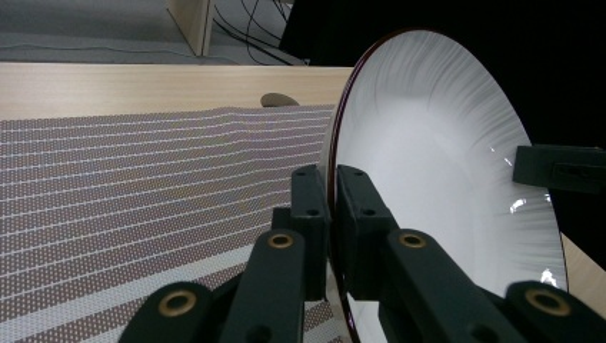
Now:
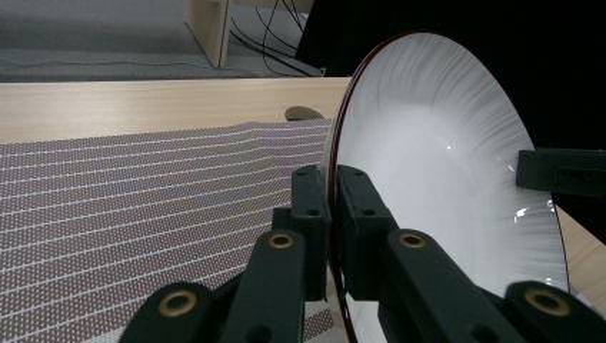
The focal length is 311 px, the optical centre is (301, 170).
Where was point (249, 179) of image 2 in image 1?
[224, 161]
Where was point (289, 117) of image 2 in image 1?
[264, 103]
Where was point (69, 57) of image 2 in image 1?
[43, 41]
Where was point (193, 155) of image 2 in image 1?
[169, 137]
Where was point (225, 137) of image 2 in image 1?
[201, 121]
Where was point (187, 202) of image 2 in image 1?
[162, 181]
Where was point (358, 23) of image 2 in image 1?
[341, 15]
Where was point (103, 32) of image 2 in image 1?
[80, 16]
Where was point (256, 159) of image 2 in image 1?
[231, 142]
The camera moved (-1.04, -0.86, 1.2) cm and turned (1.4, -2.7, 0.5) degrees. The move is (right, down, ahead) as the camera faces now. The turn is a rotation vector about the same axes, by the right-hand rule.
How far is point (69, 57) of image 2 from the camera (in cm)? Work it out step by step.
Same point in image 1: (43, 41)
Lens distortion: small
Corrected for the turn = (43, 41) rotated by (-1.4, 2.7, -0.5) degrees = (68, 56)
Parallax in x = 68 − 69 = -1 px, too small to triangulate
Estimated depth ≈ 138.0 cm
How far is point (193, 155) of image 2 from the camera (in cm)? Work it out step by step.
Same point in image 1: (169, 137)
Lens distortion: small
Corrected for the turn = (169, 137) rotated by (-1.4, 2.7, -0.5) degrees = (186, 146)
Parallax in y = 146 − 155 = -9 px, too small to triangulate
Estimated depth ≈ 26.0 cm
